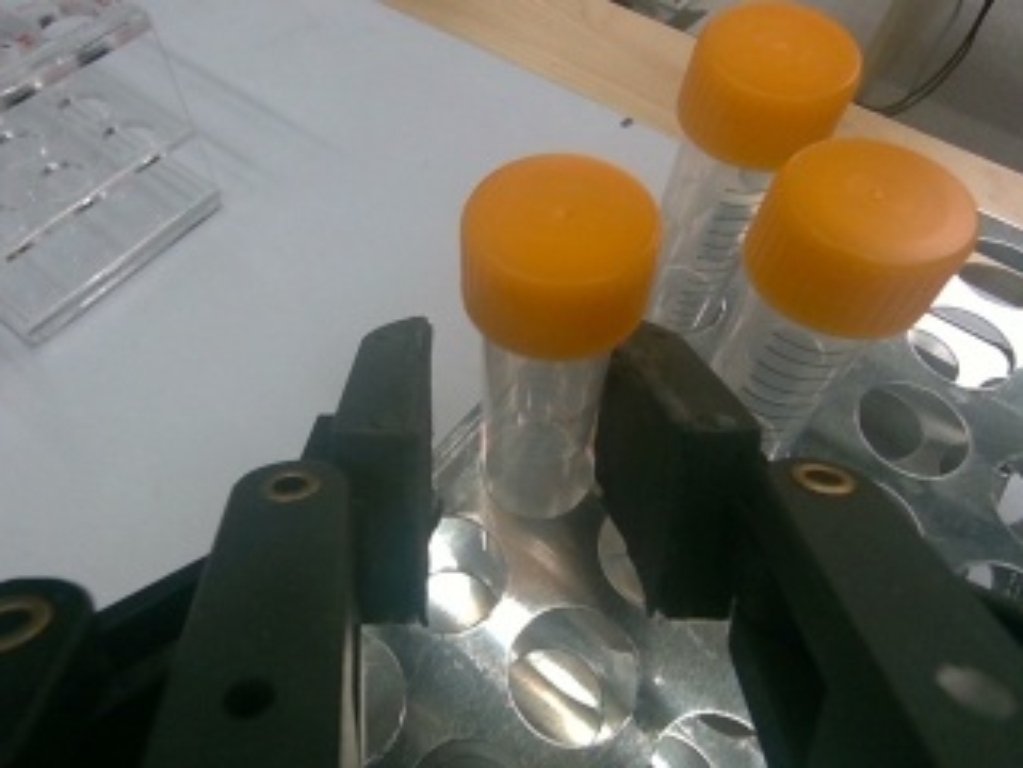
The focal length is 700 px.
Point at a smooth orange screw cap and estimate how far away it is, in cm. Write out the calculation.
Pixel: (858, 241)
Edge pixels: (767, 192), (944, 281)
Apparent size = √((944 − 767)² + (281 − 192)²) = 198 px
Real size ≈ 2.0 cm
Distance from the camera = focal length × real size / apparent size = 700 × 2.0 / 198 = 7.1 cm
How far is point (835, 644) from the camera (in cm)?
5.3
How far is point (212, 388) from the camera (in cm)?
21.0
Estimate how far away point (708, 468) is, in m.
0.07
